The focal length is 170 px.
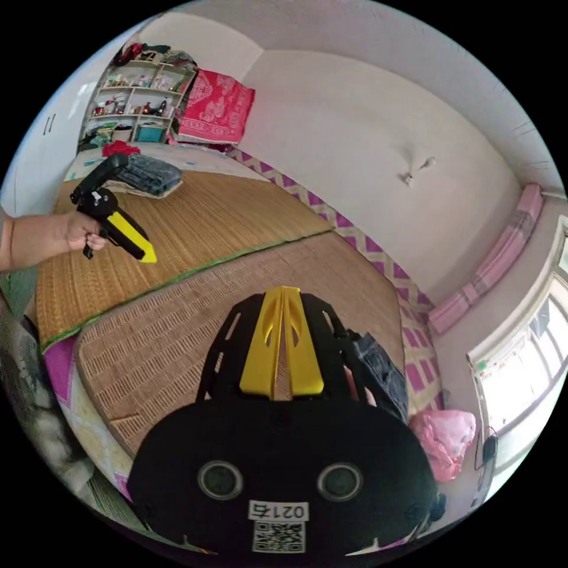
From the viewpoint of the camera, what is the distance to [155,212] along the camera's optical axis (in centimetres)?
53.3

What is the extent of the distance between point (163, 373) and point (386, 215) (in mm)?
1955

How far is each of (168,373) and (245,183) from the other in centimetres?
153.3

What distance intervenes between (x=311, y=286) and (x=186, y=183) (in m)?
0.990

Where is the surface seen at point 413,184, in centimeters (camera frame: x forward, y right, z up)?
(118.9, 125.0, 102.4)

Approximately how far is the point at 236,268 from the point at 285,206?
101.4 centimetres

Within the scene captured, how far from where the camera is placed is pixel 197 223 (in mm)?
629

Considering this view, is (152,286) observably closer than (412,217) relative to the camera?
Yes

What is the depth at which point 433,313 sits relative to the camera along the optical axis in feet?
4.255

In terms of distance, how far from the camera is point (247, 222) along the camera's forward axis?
2.770ft

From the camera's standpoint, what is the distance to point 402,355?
79.2 cm

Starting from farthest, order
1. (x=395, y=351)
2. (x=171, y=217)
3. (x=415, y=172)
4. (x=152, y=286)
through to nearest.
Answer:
(x=415, y=172), (x=395, y=351), (x=171, y=217), (x=152, y=286)

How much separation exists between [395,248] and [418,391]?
4.477 feet

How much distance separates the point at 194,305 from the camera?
0.398 meters

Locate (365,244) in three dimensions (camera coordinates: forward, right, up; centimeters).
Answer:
(165.3, 84.6, 46.3)

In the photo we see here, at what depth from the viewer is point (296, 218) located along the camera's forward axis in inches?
49.88

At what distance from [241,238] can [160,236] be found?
13.53 inches

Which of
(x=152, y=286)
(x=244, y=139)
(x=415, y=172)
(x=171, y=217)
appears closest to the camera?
(x=152, y=286)

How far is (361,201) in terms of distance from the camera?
151.2 cm

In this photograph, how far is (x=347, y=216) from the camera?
1639 mm

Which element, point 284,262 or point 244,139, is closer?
point 284,262

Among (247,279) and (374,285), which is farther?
(374,285)

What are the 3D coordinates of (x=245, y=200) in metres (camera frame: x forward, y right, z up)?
(1.036, -0.277, 0.590)
